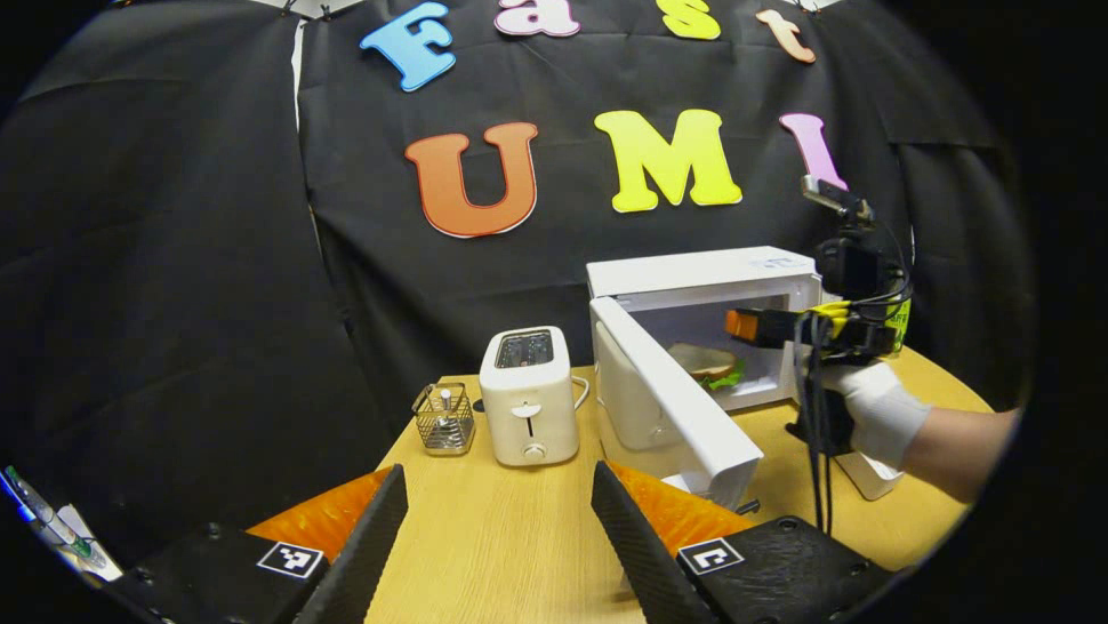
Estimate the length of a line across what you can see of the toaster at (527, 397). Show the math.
Actual size ≈ 11.7 cm
Opposite edges: (483, 404), (573, 391)
Apparent size = √((573 − 483)² + (404 − 391)²) = 91 px
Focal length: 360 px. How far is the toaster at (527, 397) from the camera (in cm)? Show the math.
Depth = focal length × actual size ÷ apparent size = 360 × 11.7 ÷ 91 = 46.3 cm
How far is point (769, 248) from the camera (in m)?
0.606
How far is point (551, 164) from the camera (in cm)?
78.7
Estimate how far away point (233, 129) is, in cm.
54.1
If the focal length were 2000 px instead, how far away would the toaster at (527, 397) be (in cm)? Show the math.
Depth = focal length × actual size ÷ apparent size = 2000 × 11.7 ÷ 91 = 257.1 cm
